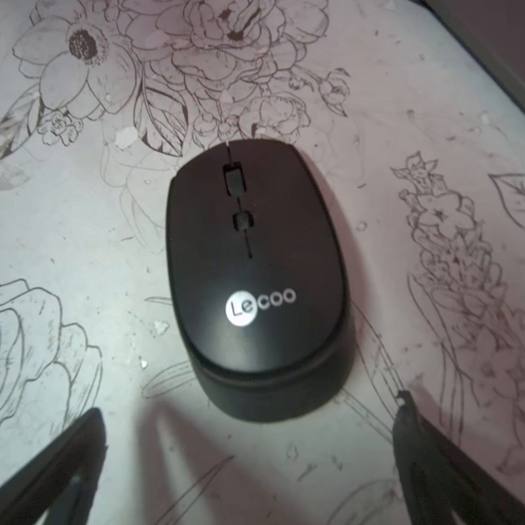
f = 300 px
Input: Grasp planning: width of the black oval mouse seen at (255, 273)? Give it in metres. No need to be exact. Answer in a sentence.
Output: The breadth of the black oval mouse seen at (255, 273) is about 0.05 metres.
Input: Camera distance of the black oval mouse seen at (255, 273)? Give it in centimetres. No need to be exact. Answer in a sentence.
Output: The black oval mouse seen at (255, 273) sits 9 centimetres from the camera.
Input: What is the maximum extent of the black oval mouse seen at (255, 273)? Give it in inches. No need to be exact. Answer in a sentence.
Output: Physically, the black oval mouse seen at (255, 273) is about 4 inches in length.
